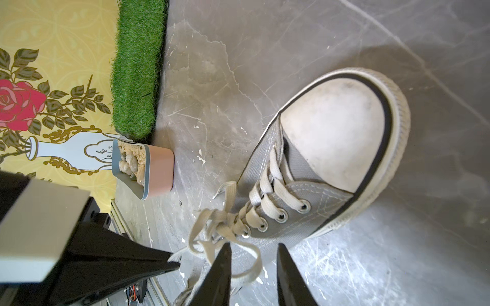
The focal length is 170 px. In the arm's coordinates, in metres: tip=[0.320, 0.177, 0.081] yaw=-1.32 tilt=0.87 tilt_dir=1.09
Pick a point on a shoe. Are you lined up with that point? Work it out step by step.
Shoe: at (322, 165)
Spot straight below the gripper: (282, 235)
Gap right in the image ~ 0.029 m
Gap up in the image ~ 0.045 m
Image right, in the arm's axes = (cos(yaw), sin(yaw)) = (cos(-1.32), sin(-1.32)) = (0.248, -0.969)
Image up, in the arm's axes = (-sin(yaw), cos(yaw)) = (0.969, 0.248)
Move = gap right * image right + gap up * image up = 0.029 * (0.248, -0.969) + 0.045 * (0.969, 0.248) = (0.051, -0.017) m
Target = tip + move = (0.320, 0.177) + (0.051, -0.017) = (0.371, 0.160) m
Distance to move = sqrt(0.051**2 + (-0.017)**2) = 0.054 m
Lined up (within 0.02 m)? 0.054 >= 0.02, so no
